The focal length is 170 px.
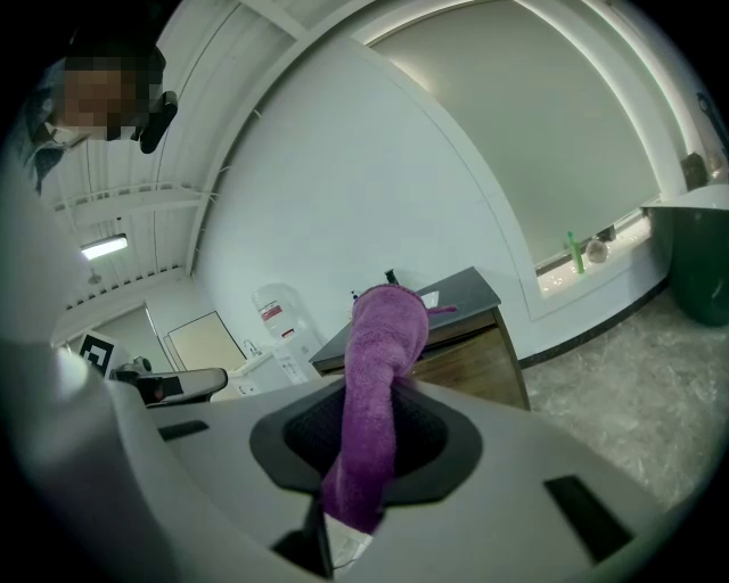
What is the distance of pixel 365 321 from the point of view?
104mm

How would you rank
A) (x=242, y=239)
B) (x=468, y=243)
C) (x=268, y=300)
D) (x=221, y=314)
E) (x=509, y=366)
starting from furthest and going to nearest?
(x=221, y=314), (x=242, y=239), (x=268, y=300), (x=468, y=243), (x=509, y=366)

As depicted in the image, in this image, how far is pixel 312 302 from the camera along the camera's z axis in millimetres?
1326

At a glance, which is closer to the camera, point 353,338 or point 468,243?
point 353,338

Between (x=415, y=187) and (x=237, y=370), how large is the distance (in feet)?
7.45

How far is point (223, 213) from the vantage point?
153.2 cm

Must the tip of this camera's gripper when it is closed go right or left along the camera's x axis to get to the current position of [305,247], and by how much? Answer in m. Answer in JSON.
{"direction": "left", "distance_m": 0.435}

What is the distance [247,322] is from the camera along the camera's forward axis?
6.422 ft

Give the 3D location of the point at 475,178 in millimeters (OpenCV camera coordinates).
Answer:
(524, -553, 656)

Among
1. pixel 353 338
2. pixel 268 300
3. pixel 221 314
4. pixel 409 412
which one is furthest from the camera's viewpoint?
pixel 221 314

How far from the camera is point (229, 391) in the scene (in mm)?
2124

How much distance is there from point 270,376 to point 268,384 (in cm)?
8.8

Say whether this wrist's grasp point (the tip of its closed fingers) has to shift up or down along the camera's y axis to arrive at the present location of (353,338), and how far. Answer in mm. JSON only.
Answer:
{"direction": "up", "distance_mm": 25}

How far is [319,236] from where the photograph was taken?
3.629ft

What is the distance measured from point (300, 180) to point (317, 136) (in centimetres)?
32.4

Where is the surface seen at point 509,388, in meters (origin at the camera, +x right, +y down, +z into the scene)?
(0.482, 0.325, 0.435)

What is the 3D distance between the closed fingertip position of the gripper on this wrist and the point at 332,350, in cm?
73.5

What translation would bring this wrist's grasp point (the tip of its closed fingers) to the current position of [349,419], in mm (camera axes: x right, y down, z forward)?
(-2, 15, -27)

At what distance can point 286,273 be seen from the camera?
4.437ft

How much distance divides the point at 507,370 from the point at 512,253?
585 mm

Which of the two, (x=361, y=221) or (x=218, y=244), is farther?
(x=218, y=244)

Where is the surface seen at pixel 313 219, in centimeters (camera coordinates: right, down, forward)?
(-35.8, -49.8, 108.3)

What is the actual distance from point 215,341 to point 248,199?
2416 mm

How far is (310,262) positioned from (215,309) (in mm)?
2570

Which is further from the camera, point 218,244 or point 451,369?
point 218,244

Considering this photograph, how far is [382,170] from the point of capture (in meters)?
0.82

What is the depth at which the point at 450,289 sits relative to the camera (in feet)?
2.23
